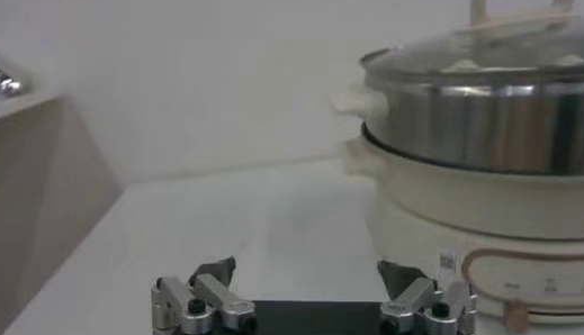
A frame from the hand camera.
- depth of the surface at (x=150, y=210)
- 607 millimetres.
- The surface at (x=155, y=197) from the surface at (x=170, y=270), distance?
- 231 millimetres.
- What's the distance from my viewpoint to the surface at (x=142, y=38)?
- 651 millimetres.
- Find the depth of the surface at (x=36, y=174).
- 730 millimetres.
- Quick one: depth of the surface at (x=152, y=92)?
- 685 millimetres.
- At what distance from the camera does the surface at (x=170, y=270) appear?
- 457 millimetres.
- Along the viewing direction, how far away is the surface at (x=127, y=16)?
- 637 millimetres.
